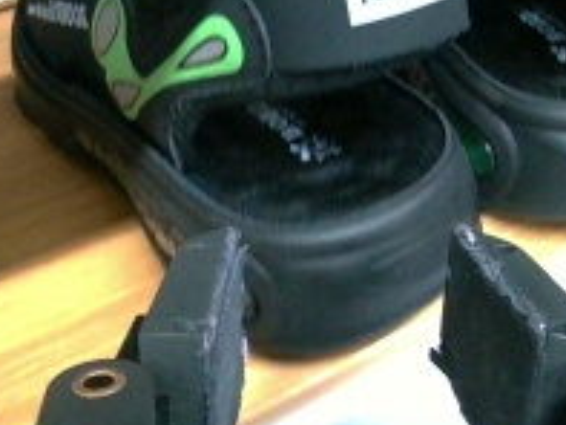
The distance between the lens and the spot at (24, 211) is 177 mm.
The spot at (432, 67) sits 158 mm from the camera.
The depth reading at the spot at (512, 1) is 175 mm.
